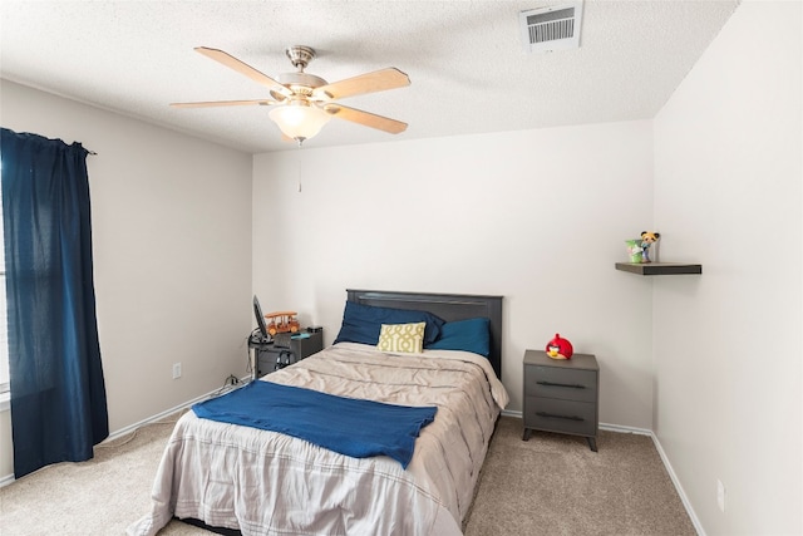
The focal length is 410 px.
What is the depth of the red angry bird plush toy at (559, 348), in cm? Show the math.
Endpoints: (545, 348), (573, 348)
True span: about 21.5 cm
Span in the image = 573 - 545 = 28 px
Depth = focal length * true span / span in the image = 410 * 21.5 / 28 = 314.8 cm
